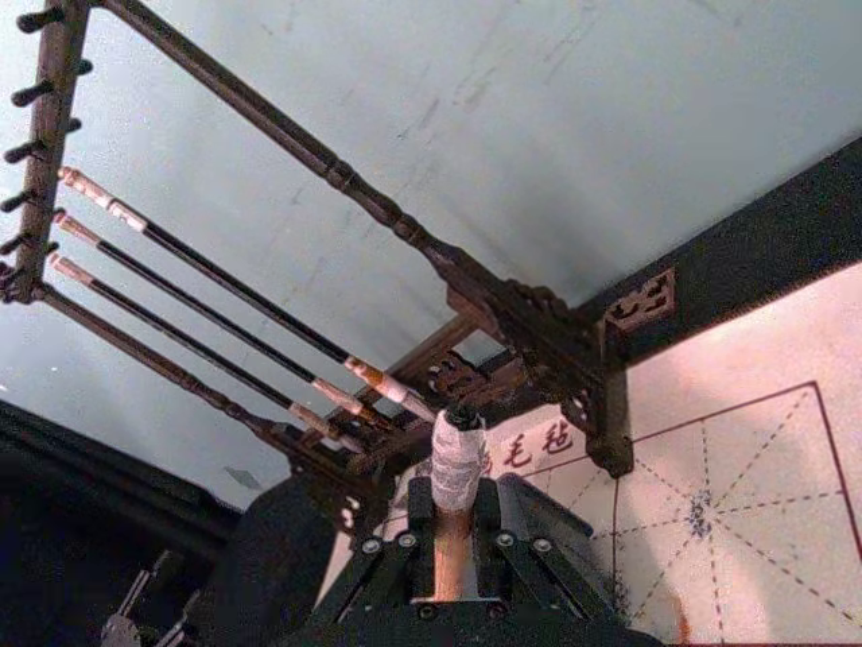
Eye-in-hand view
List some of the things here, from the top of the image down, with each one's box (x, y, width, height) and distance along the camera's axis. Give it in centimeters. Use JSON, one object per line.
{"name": "dark wooden brush rack", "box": [0, 0, 673, 532], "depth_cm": 27.1}
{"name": "white calligraphy felt mat", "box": [489, 266, 373, 378], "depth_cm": 21.2}

